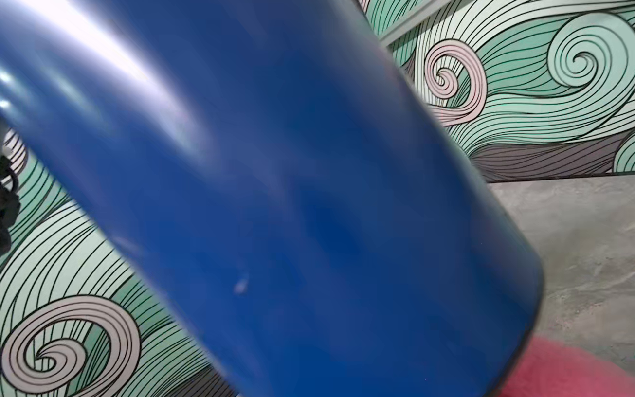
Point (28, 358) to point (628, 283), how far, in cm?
87.6 centimetres
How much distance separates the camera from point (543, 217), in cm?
51.5 centimetres
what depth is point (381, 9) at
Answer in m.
0.757 metres
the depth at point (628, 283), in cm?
32.4 centimetres
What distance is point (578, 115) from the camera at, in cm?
52.6 centimetres
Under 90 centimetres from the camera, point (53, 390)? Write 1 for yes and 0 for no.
1
